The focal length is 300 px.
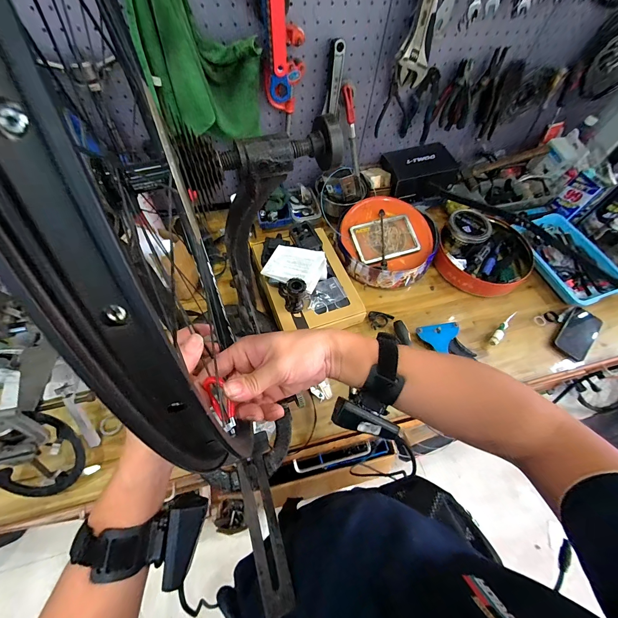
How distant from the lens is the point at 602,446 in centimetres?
26.2

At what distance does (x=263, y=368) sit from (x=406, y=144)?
0.95 m

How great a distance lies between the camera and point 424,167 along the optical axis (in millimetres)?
959

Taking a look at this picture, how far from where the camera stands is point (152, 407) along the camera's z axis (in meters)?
0.12

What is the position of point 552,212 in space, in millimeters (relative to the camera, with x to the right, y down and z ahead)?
(843, -334, 1033)

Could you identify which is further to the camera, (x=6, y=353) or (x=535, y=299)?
(x=535, y=299)

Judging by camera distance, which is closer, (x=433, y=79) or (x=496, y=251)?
(x=433, y=79)

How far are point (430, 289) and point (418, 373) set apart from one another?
2.173 ft

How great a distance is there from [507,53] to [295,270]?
797 millimetres

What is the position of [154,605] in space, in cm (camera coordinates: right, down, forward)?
(-56.2, 108.0, 108.4)

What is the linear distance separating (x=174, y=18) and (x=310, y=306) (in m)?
0.63

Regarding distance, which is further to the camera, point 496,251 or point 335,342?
point 496,251

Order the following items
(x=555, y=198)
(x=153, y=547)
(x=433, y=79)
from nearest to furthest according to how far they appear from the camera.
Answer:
1. (x=153, y=547)
2. (x=433, y=79)
3. (x=555, y=198)

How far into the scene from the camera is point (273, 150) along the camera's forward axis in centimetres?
32.0

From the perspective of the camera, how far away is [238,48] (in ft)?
2.00

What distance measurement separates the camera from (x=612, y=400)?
1678 millimetres

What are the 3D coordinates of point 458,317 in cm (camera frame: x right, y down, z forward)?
(41.4, 2.4, 82.6)

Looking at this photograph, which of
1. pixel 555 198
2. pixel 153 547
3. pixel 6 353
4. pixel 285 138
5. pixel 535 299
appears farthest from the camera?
pixel 555 198

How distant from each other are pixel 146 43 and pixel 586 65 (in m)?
1.13

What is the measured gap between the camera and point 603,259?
0.96m

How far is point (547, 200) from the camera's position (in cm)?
103.3

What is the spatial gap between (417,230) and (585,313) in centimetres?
53.9

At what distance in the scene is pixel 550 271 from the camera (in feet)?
3.04
